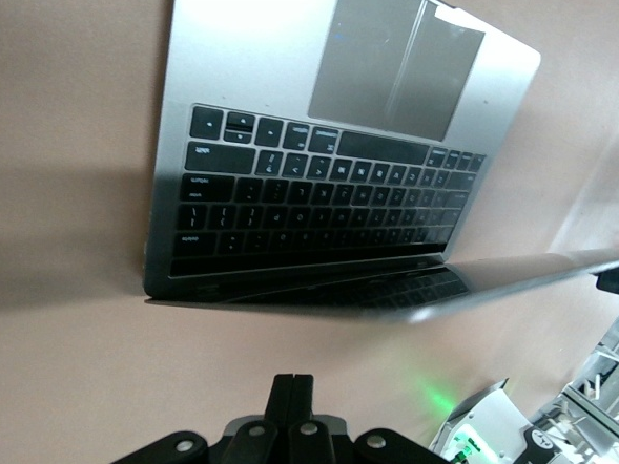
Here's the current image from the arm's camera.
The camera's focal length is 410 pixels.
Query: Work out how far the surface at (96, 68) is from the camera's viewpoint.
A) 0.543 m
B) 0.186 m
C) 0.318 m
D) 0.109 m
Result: B)
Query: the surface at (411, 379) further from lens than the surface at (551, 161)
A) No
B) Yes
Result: B)
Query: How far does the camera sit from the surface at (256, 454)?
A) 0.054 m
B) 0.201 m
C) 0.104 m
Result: C)
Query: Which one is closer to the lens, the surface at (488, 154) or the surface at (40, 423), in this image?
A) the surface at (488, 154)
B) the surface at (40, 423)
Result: B)
